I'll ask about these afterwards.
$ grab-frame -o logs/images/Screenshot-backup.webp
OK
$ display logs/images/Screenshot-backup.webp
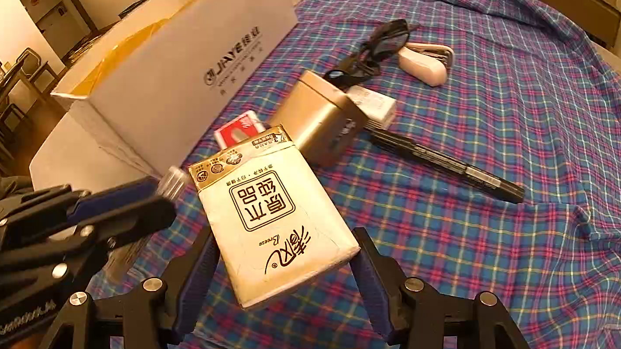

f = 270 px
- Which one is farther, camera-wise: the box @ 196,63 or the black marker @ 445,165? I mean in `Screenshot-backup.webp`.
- Of the box @ 196,63 and the black marker @ 445,165, the more distant from the viewpoint is the box.
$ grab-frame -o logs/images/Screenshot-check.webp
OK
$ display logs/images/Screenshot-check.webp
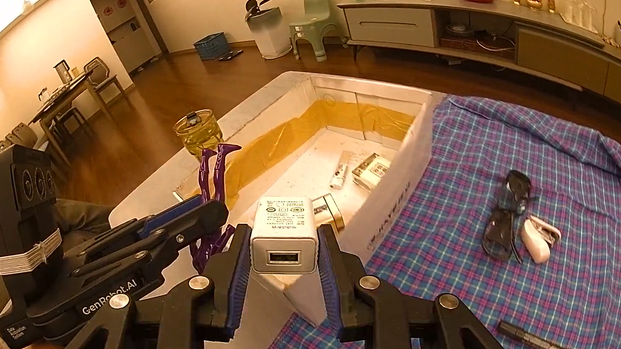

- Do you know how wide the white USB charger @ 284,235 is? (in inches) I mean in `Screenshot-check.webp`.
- To grasp the white USB charger @ 284,235, the gripper must open about 1.1 inches.
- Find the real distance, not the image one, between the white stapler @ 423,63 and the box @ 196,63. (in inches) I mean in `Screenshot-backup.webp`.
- As the crow flies, the white stapler @ 423,63 to the box @ 196,63 is 8.7 inches.
